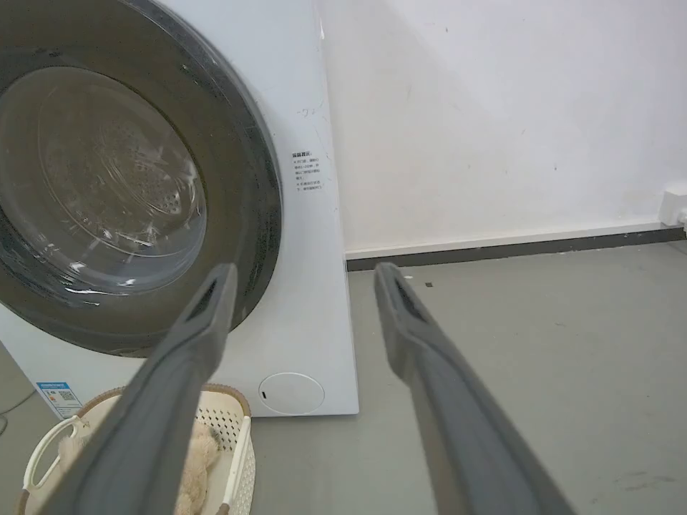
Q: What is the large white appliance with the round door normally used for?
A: It is used for washing clothes.
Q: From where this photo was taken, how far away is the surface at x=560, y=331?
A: 80.3 cm.
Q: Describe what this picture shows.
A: Two grey gripper fingers reach out in front of a white front-loading washing machine, with a cream basket holding something fluffy on the grey floor and a white wall behind.
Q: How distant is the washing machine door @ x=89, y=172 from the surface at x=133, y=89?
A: 17.0 cm.
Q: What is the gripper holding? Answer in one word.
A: Nothing
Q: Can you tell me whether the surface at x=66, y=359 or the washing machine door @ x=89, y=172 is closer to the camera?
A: The washing machine door @ x=89, y=172.
